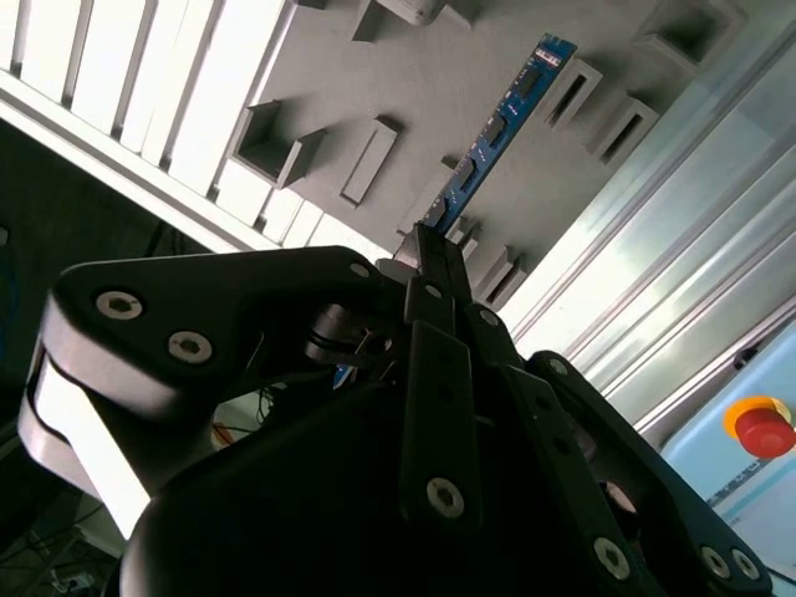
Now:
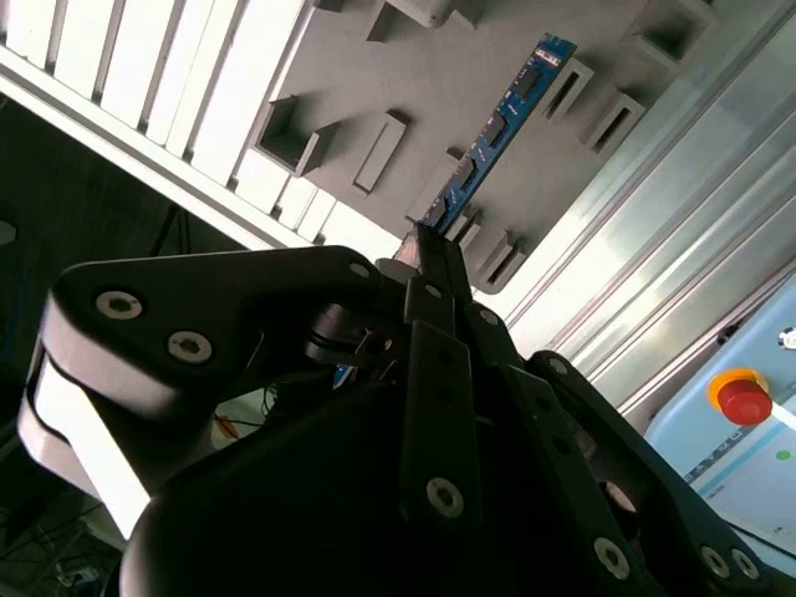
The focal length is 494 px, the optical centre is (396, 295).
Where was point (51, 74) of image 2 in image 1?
[17, 76]
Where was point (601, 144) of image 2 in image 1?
[610, 154]
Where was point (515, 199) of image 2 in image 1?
[516, 212]
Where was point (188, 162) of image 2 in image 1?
[165, 170]
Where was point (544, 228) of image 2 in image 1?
[548, 242]
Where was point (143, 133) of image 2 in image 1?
[117, 140]
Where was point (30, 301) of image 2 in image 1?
[23, 304]
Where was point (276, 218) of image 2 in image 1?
[260, 230]
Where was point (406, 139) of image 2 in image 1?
[397, 148]
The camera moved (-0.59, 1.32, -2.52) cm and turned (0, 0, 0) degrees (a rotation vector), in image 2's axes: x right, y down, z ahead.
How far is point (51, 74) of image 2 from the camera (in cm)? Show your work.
In image 1: (17, 76)
Lens distortion: small
Without the rotation = (17, 76) rotated by (0, 0, 0) degrees = (17, 76)
Disparity in x = 17 − 51 = -34 px
Pixels from centre = 17 − 396 = -379 px
Depth = (focal length × move right − pixels from centre × move ahead) / disparity = (494 × (-0.59) − (-379) × (-2.52)) / (-34) = (-291.46 − 955.08) / (-34) = -1246.54 / (-34) = 36.7 cm
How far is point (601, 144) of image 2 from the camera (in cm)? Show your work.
In image 1: (610, 154)
Lens distortion: small
Without the rotation = (610, 154) rotated by (0, 0, 0) degrees = (610, 154)
Disparity in y = 154 − 144 = 10 px
Pixels from centre = 154 − 295 = -141 px
Depth = (focal length × move down − pixels from centre × move ahead) / disparity = (494 × 1.32 − (-141) × (-2.52)) / 10 = (652.08 − 355.32) / 10 = 296.76 / 10 = 29.7 cm
